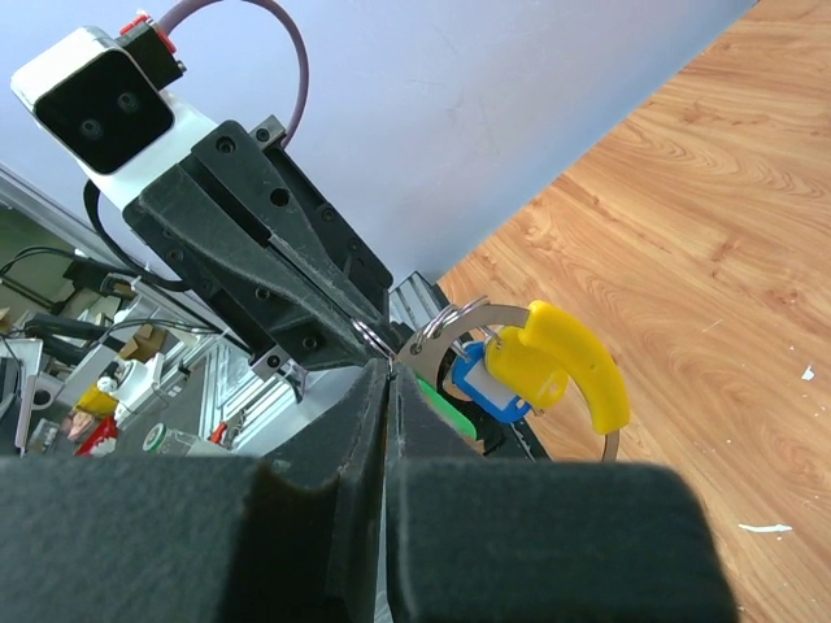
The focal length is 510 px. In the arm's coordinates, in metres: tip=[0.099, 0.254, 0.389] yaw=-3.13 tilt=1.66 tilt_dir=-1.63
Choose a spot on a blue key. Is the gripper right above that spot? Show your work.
Blue key: at (471, 377)
Going straight down, the gripper lands: below the picture
Offset right in the picture ~ 0.011 m
Offset up in the picture ~ 0.014 m
Picture right, in the arm's axes = (cos(yaw), sin(yaw)) = (cos(-3.13), sin(-3.13)) = (-1.000, -0.012)
Picture up, in the arm's axes = (-sin(yaw), cos(yaw)) = (0.012, -1.000)
Move = offset right * picture right + offset up * picture up = 0.011 * (-1.000, -0.012) + 0.014 * (0.012, -1.000) = (-0.011, -0.014) m
Goal = tip + move = (0.099, 0.254) + (-0.011, -0.014) = (0.088, 0.240) m
Distance to move = sqrt((-0.011)**2 + (-0.014)**2) = 0.018 m
Lined up (within 0.02 m)? 0.018 < 0.02, so yes
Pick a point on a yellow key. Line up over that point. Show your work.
Yellow key: at (526, 370)
Going straight down, the gripper lands: below the picture
Offset right in the picture ~ 0.027 m
Offset up in the picture ~ 0.016 m
Picture right, in the arm's axes = (cos(yaw), sin(yaw)) = (cos(-3.13), sin(-3.13)) = (-1.000, -0.012)
Picture up, in the arm's axes = (-sin(yaw), cos(yaw)) = (0.012, -1.000)
Move = offset right * picture right + offset up * picture up = 0.027 * (-1.000, -0.012) + 0.016 * (0.012, -1.000) = (-0.027, -0.016) m
Goal = tip + move = (0.099, 0.254) + (-0.027, -0.016) = (0.072, 0.238) m
Distance to move = sqrt((-0.027)**2 + (-0.016)**2) = 0.031 m
Lined up to begin with (within 0.02 m)? 0.031 >= 0.02, so no
